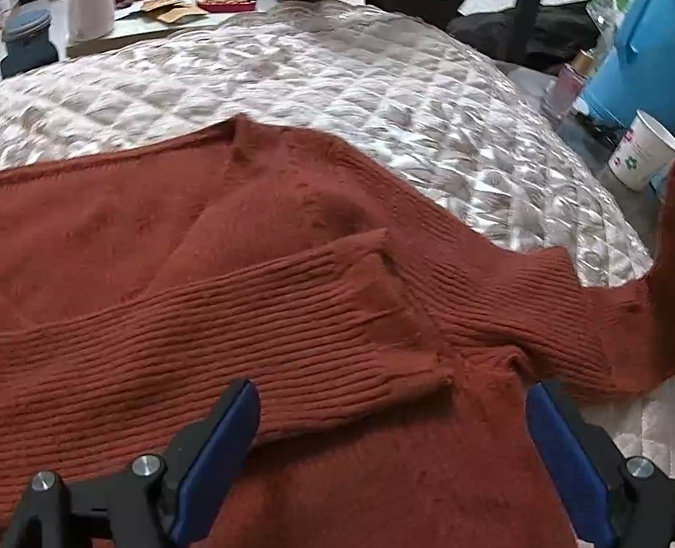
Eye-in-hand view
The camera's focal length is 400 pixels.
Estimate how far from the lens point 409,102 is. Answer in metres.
0.306 m
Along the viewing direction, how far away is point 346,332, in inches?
6.2 in
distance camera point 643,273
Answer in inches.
9.8 in
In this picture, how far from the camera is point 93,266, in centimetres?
15.8 cm
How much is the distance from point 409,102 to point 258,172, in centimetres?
16.6 cm
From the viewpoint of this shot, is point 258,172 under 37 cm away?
yes
